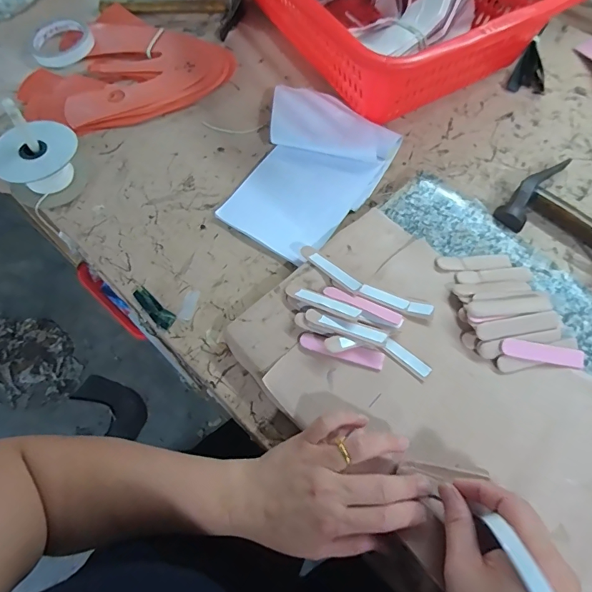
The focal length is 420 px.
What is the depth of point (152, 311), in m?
0.426
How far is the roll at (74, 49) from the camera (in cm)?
63.8
